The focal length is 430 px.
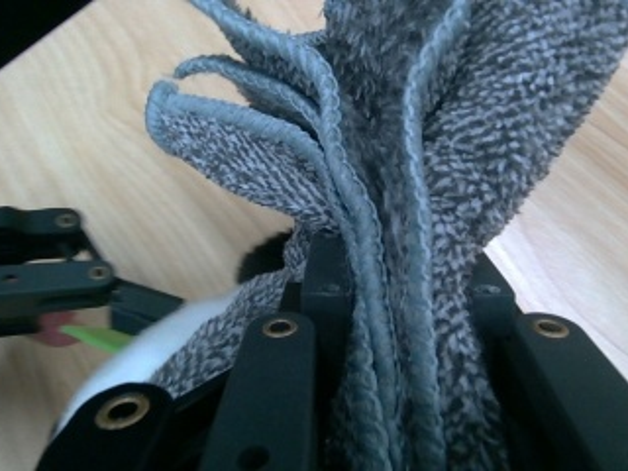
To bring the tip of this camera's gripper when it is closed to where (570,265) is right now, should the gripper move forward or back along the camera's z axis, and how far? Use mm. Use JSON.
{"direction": "forward", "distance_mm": 62}

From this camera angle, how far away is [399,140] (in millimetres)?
82

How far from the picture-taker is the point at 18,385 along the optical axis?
0.230 m

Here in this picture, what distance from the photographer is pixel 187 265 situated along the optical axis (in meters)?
0.224

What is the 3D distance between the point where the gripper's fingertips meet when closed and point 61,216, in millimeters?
114

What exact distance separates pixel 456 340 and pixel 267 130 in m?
0.060

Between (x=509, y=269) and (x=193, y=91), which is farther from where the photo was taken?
(x=193, y=91)

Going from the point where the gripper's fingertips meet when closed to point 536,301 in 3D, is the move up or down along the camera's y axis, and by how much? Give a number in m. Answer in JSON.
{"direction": "down", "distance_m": 0.022}

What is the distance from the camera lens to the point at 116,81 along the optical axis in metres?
0.275

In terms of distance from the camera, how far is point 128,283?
0.156 metres

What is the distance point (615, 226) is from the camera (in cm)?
17.3

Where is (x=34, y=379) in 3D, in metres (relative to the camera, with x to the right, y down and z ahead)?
(-0.141, 0.073, 0.229)

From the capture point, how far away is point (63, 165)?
0.873ft

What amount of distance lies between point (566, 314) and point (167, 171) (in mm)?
212

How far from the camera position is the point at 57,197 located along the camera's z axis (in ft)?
0.854

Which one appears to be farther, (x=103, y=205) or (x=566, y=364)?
(x=103, y=205)

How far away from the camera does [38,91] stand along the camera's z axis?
0.291 meters

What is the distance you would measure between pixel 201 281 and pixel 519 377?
17.9 centimetres

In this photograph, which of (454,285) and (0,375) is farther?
(0,375)

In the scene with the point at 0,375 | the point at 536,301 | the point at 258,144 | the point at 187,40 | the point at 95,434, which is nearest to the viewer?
the point at 95,434

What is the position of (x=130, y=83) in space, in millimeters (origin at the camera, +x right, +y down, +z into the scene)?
(-111, -93, 272)

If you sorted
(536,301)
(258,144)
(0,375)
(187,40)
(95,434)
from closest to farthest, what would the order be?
(95,434), (258,144), (536,301), (0,375), (187,40)

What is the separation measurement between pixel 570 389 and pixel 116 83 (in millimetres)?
294

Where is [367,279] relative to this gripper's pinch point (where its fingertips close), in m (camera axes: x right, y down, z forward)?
(-0.009, 0.002, -0.032)

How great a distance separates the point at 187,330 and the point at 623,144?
19.8 centimetres

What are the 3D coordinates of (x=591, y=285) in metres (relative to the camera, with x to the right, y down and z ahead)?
(0.117, 0.021, 0.169)
